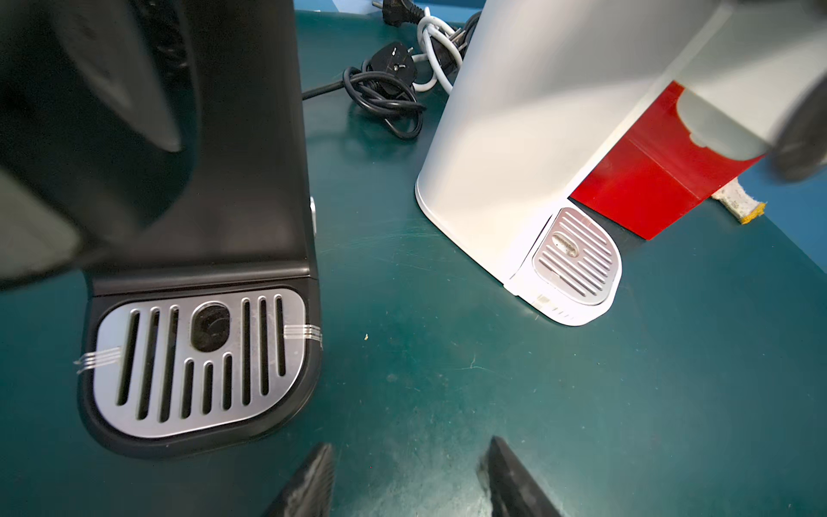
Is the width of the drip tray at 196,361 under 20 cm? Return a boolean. True
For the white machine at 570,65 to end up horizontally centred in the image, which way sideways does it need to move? Left
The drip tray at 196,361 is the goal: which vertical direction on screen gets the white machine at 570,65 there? Down
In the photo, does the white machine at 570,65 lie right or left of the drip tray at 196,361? Right
